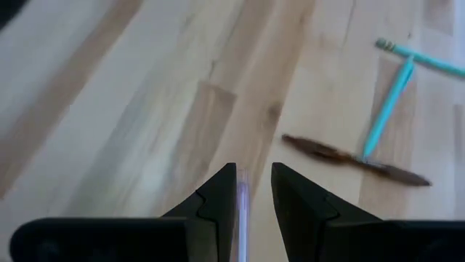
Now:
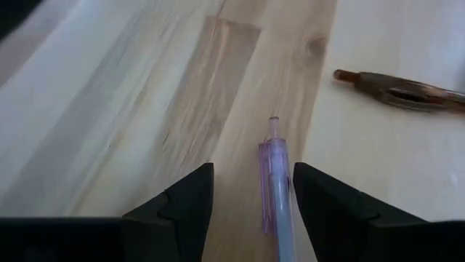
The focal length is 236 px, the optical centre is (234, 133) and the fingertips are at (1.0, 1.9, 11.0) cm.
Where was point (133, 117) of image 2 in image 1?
[148, 159]
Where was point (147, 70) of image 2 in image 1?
[157, 124]
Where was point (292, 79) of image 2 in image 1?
[255, 136]
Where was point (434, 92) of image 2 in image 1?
[340, 154]
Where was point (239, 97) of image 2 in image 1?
[219, 147]
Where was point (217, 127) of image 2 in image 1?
[205, 168]
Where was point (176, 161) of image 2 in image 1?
[179, 190]
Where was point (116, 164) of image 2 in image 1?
[139, 191]
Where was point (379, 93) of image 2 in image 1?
[309, 153]
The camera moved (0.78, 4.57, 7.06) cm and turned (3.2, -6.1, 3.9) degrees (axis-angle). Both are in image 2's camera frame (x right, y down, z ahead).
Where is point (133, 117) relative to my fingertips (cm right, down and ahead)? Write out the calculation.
In image 1: (148, 159)
Lens distortion: small
With the camera's turn undone = (148, 159) rotated by (-3.2, 6.1, -3.9) degrees = (177, 176)
Disparity in y = 176 − 117 = 59 px
Pixels from centre = 176 − 133 = 43 px
Depth = (focal length × move down − pixels from centre × move ahead) ÷ disparity = (236 × 4.57 − 43 × 7.06) ÷ 59 = (1078.52 − 303.58) ÷ 59 = 774.94 ÷ 59 = 13.1 cm
Right of the camera = (x − centre x) × depth ÷ focal length = (133 − 234) × 13.1 ÷ 236 = -5.6 cm
Down from the camera = (y − centre y) × depth ÷ focal length = (117 − 133) × 13.1 ÷ 236 = -0.9 cm
Offset = (right, down, depth) − fingertips = (-5.6, -0.9, 13.1) − (1.0, 1.9, 11.0) = (-6.6, -2.8, 2.1) cm
Between the fingers? no
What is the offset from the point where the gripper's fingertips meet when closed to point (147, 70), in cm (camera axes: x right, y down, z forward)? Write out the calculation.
In image 1: (157, 124)
Lens distortion: small
With the camera's turn undone = (157, 124) rotated by (-3.2, 6.1, -3.9) degrees = (184, 142)
Disparity in y = 142 − 70 = 72 px
Pixels from centre = 142 − 133 = 9 px
Depth = (focal length × move down − pixels from centre × move ahead) ÷ disparity = (236 × 4.57 − 9 × 7.06) ÷ 72 = (1078.52 − 63.54) ÷ 72 = 1014.98 ÷ 72 = 14.1 cm
Right of the camera = (x − centre x) × depth ÷ focal length = (147 − 234) × 14.1 ÷ 236 = -5.2 cm
Down from the camera = (y − centre y) × depth ÷ focal length = (70 − 133) × 14.1 ÷ 236 = -3.8 cm
Offset = (right, down, depth) − fingertips = (-5.2, -3.8, 14.1) − (1.0, 1.9, 11.0) = (-6.2, -5.7, 3.1) cm
Between the fingers? no
